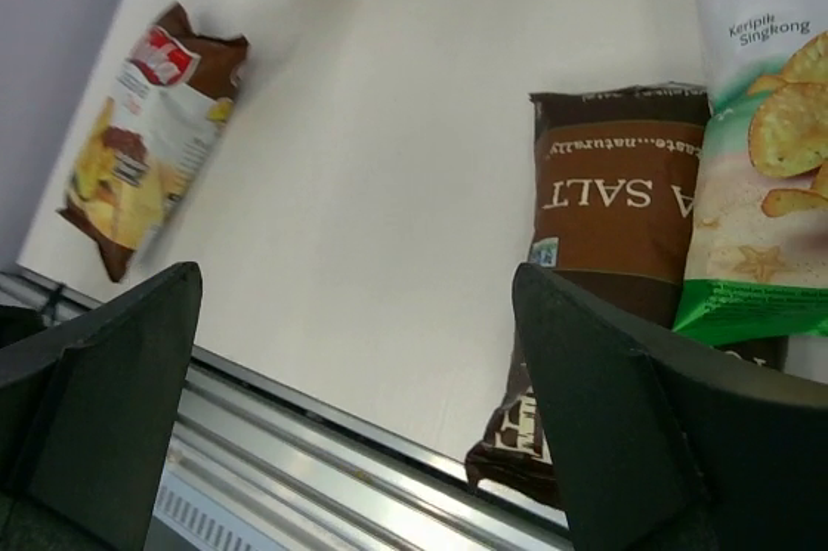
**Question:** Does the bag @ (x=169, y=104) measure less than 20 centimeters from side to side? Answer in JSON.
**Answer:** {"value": true}

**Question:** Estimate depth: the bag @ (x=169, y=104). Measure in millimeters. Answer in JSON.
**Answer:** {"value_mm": 569}

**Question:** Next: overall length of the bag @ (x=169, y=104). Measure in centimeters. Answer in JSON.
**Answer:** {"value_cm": 23.4}

